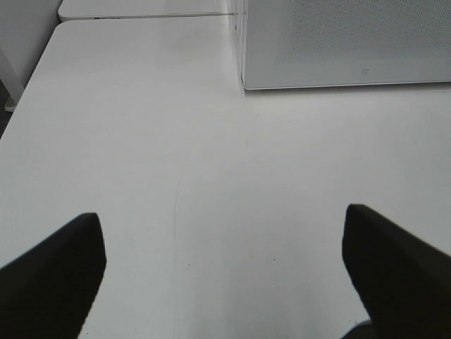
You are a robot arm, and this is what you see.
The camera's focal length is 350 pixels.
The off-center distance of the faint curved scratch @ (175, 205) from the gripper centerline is 5.4 centimeters left.
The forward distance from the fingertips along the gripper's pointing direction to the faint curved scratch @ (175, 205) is 26.4 centimeters.
